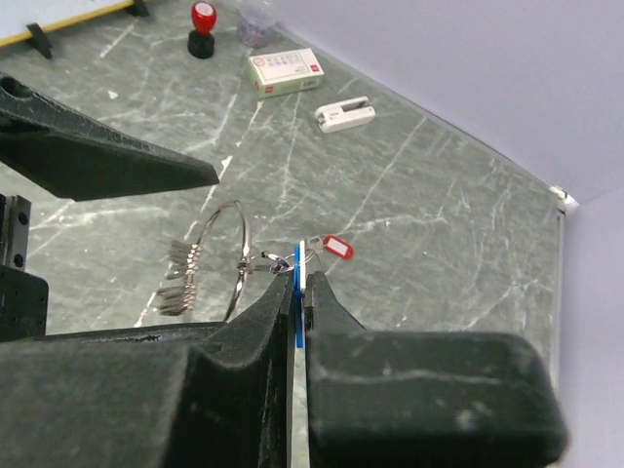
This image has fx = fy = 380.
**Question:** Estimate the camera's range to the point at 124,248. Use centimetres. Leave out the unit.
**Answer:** 46.0

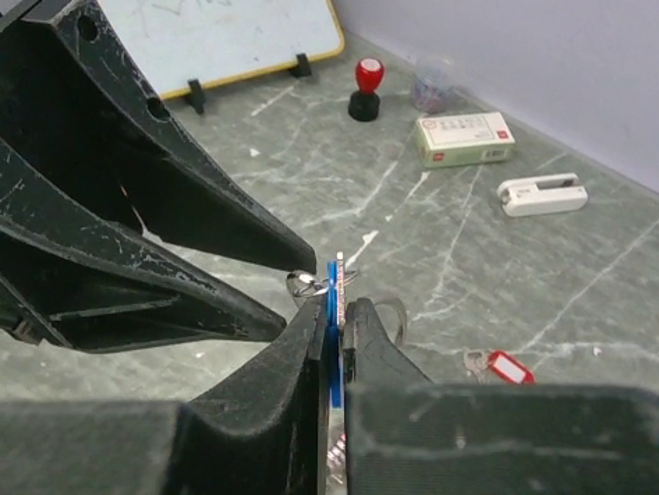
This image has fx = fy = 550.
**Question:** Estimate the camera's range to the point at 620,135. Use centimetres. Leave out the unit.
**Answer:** 67.7

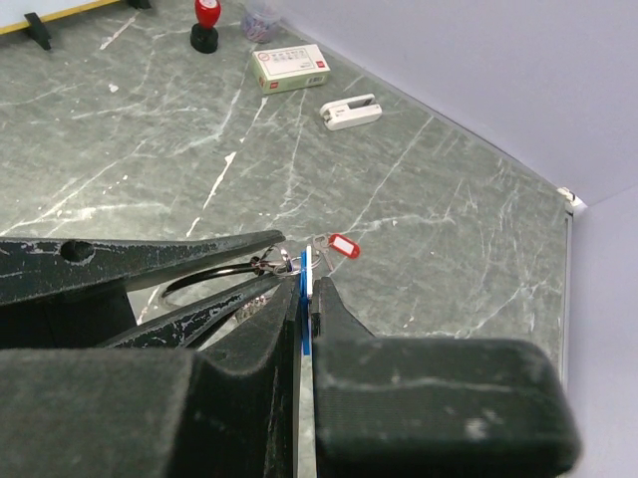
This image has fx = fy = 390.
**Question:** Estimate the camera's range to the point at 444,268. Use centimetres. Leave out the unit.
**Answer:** 61.0

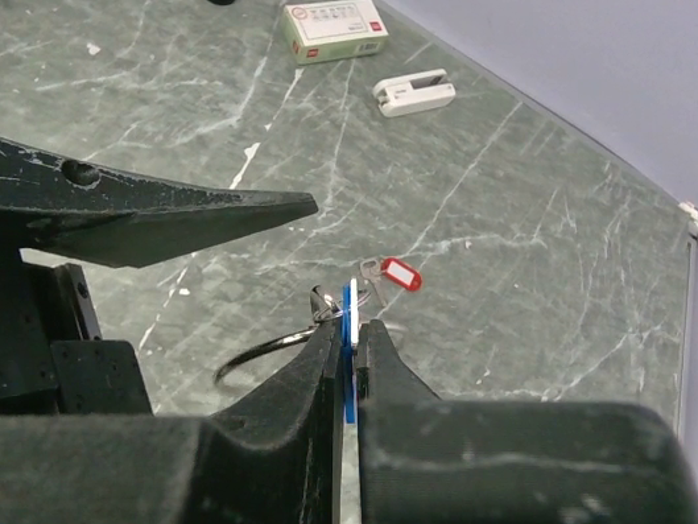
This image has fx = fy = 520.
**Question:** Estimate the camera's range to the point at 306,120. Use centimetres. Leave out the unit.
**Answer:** 57.5

